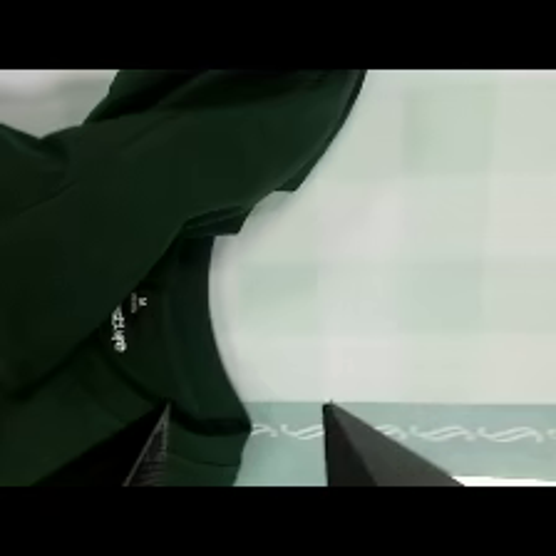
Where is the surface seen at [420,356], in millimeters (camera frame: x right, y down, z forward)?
(98, 26, 310)

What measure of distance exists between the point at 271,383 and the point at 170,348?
6.2cm

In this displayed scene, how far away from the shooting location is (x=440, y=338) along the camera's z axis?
306mm

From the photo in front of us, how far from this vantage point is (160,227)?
0.918 feet

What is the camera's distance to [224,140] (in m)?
0.266

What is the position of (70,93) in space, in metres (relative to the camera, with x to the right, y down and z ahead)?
(-0.087, -0.110, 0.290)

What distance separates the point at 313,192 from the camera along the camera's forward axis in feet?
0.955

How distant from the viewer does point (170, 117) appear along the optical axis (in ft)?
0.877

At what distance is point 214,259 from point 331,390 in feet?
0.327

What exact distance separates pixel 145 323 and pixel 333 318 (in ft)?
0.338

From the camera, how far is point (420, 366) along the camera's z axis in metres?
0.312

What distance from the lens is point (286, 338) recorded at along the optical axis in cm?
31.6

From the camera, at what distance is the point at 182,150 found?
267 mm

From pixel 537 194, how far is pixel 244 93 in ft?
0.494

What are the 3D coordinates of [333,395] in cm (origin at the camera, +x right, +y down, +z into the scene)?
(5.3, 5.0, 32.4)

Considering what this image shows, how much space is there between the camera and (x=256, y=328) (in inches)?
12.46

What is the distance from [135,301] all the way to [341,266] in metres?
0.112

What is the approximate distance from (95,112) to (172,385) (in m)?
0.149
